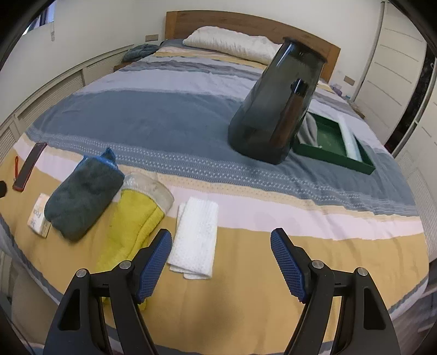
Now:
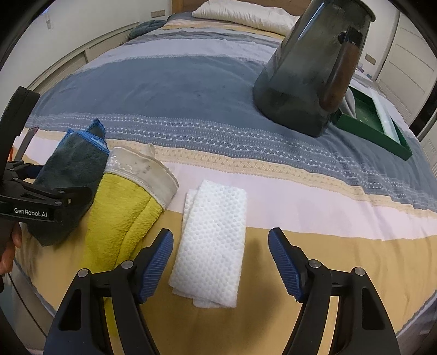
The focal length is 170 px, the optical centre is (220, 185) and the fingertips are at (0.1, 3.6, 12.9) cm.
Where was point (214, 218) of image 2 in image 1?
[197, 220]
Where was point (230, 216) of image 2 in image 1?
[207, 219]
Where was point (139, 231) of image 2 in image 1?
[149, 227]
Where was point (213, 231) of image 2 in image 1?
[196, 228]
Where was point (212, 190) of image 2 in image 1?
[195, 203]
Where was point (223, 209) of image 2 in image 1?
[203, 215]
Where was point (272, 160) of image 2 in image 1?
[237, 183]
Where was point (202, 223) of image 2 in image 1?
[189, 223]
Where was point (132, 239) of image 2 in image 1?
[144, 232]
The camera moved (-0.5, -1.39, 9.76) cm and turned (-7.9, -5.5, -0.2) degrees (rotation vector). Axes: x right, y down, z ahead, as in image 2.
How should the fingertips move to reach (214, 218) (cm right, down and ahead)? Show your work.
Match in image 1: (197, 220)
Lens distortion: small
Without the rotation = (197, 220) rotated by (7.9, 5.5, 0.2) degrees = (214, 196)
Disparity in y = 196 − 218 = -22 px
Pixels from centre = 196 − 185 = 11 px
Depth = (focal length × move down − pixels from centre × move ahead) / disparity = (170 × (-1.39) − 11 × 9.76) / (-22) = (-236.3 − 107.36) / (-22) = -343.66 / (-22) = 15.6 cm
Right of the camera = (x − centre x) × depth / focal length = (214 − 220) × 15.6 / 170 = -0.6 cm
Down from the camera = (y − centre y) × depth / focal length = (218 − 185) × 15.6 / 170 = 3.0 cm
Offset = (right, down, depth) − fingertips = (-0.6, 3.0, 15.6) − (0.1, 3.6, 12.9) = (-0.7, -0.6, 2.7) cm
Between the fingers? no
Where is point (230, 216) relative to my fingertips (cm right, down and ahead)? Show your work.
Match in image 1: (207, 219)
Lens distortion: small
Without the rotation = (207, 219) rotated by (7.9, 5.5, 0.2) degrees = (223, 195)
Disparity in y = 195 − 216 = -21 px
Pixels from centre = 195 − 185 = 10 px
Depth = (focal length × move down − pixels from centre × move ahead) / disparity = (170 × (-1.39) − 10 × 9.76) / (-21) = (-236.3 − 97.6) / (-21) = -333.9 / (-21) = 15.9 cm
Right of the camera = (x − centre x) × depth / focal length = (230 − 220) × 15.9 / 170 = 0.9 cm
Down from the camera = (y − centre y) × depth / focal length = (216 − 185) × 15.9 / 170 = 2.9 cm
Offset = (right, down, depth) − fingertips = (0.9, 2.9, 15.9) − (0.1, 3.6, 12.9) = (0.8, -0.7, 3.0) cm
Between the fingers? no
